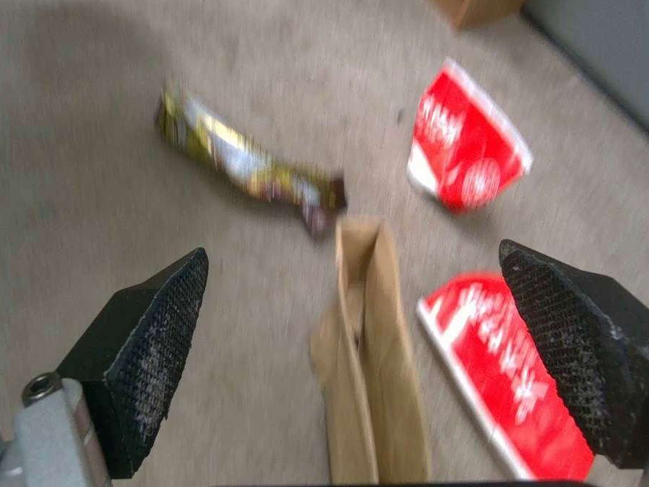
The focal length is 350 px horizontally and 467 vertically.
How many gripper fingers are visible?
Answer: Two.
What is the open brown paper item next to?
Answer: It is next to a red-and-white item on its right.
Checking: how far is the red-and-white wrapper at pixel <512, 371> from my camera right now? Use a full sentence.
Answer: From the look of it, the red-and-white wrapper at pixel <512, 371> is 311 millimetres from the camera.
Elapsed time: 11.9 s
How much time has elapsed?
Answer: 11.9 s
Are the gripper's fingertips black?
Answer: Yes, they're black.
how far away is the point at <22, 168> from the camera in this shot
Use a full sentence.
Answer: From the look of it, the point at <22, 168> is 287 millimetres from the camera.
